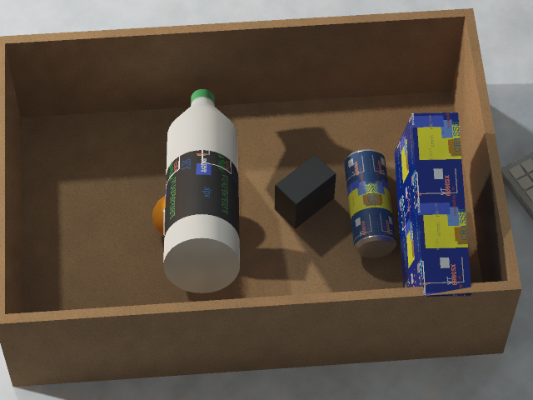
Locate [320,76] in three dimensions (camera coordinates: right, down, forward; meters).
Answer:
(0.070, -0.162, 2.244)

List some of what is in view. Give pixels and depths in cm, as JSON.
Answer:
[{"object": "box", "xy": [432, 205], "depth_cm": 198.3}, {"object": "bottle", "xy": [201, 198], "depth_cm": 199.3}]

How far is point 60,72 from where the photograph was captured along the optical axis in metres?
2.192

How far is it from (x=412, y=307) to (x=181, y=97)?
477 mm

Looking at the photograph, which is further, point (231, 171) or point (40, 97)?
point (40, 97)

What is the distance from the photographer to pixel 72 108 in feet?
7.428

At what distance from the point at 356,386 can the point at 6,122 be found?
20.94 inches

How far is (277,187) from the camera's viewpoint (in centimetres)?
214.8

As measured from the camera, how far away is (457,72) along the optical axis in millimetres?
2242

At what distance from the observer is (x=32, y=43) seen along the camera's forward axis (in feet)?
7.000

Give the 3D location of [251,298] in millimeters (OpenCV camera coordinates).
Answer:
(-18, 112, 1950)

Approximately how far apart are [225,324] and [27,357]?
0.784 ft

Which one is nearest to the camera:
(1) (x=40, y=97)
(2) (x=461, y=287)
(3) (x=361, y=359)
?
(2) (x=461, y=287)

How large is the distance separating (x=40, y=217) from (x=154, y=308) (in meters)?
0.316

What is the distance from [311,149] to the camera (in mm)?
2250

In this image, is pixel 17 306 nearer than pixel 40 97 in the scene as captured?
Yes

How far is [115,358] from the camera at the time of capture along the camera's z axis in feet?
6.669

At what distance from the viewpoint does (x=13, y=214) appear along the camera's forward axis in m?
2.103
